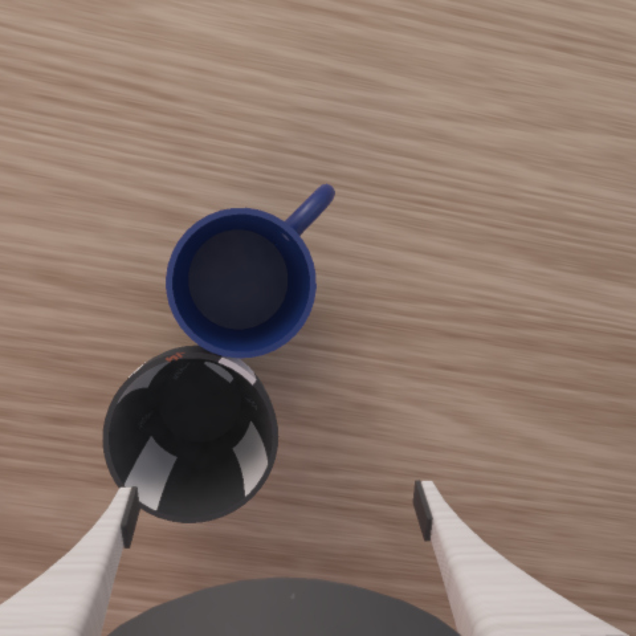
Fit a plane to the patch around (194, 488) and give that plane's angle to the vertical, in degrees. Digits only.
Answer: 6
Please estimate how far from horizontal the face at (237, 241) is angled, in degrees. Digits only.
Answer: 0
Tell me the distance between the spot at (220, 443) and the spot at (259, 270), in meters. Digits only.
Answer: 0.114
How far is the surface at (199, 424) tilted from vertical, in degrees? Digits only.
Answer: 90
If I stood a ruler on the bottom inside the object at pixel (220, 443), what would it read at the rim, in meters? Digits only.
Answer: 0.086
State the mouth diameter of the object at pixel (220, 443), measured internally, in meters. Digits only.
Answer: 0.083
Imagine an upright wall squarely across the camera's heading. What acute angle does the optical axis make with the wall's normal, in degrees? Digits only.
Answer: 81
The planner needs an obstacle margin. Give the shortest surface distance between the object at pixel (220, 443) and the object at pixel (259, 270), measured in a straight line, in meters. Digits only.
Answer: 0.004
